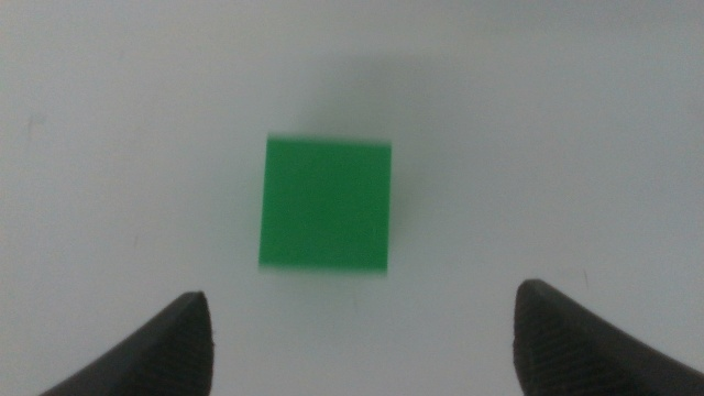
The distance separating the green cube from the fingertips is 0.09 m.
